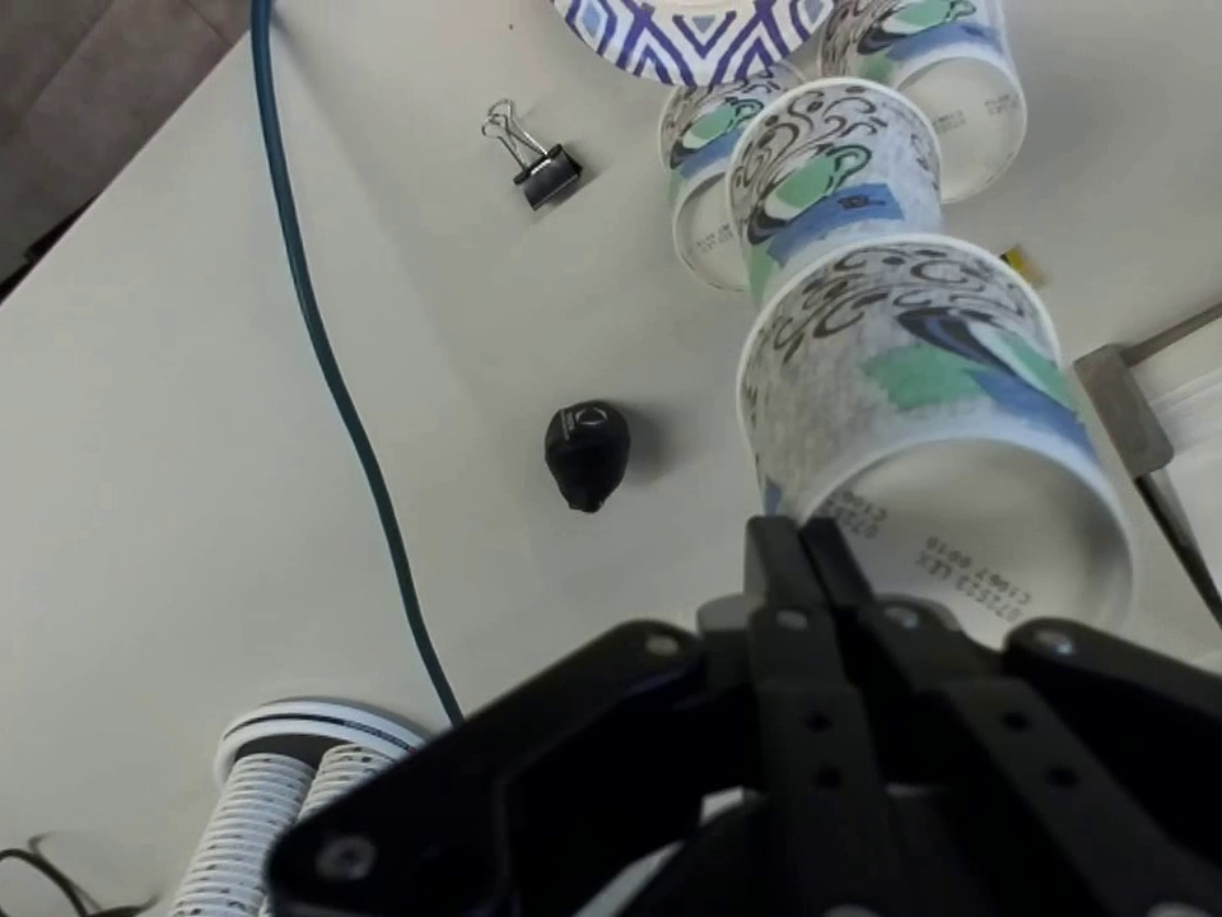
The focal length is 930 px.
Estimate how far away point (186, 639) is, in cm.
81.4
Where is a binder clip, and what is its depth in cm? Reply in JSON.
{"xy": [547, 176], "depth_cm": 50.4}
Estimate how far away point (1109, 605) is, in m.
0.180
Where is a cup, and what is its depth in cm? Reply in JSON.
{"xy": [914, 431], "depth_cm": 16.8}
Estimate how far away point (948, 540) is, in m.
0.182
